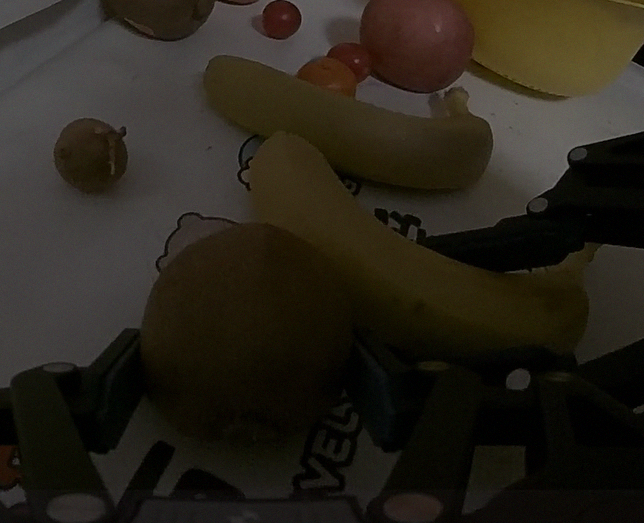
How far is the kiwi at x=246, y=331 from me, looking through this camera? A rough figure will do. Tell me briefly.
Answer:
About 132 millimetres.
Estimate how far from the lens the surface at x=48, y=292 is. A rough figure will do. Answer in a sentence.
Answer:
It's about 174 millimetres away.
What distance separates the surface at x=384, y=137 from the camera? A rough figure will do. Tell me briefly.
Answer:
Estimated at 245 millimetres.
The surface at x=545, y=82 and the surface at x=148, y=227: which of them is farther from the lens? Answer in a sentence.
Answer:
The surface at x=545, y=82 is the farther one.
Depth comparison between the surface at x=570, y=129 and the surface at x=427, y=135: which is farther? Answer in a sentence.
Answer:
The surface at x=570, y=129 sits farther back.
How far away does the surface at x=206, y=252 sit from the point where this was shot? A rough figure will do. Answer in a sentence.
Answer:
It's roughly 149 millimetres from the lens.
